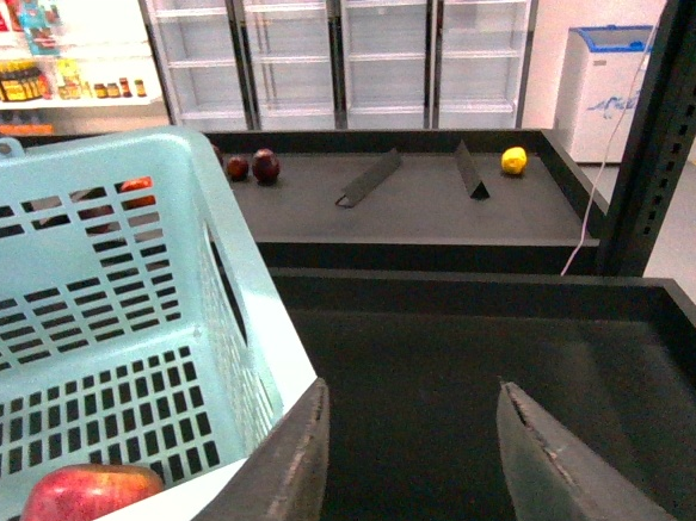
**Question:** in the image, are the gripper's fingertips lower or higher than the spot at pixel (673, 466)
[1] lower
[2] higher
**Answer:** 2

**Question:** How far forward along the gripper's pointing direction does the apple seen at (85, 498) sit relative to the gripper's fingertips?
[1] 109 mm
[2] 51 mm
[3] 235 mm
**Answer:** 1

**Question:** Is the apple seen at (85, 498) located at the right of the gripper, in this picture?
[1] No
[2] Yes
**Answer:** 1

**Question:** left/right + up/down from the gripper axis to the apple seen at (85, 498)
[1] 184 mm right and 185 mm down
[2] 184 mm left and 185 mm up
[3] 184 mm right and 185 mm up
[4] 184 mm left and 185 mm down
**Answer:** 4

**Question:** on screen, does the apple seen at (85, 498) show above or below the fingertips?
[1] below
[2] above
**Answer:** 1

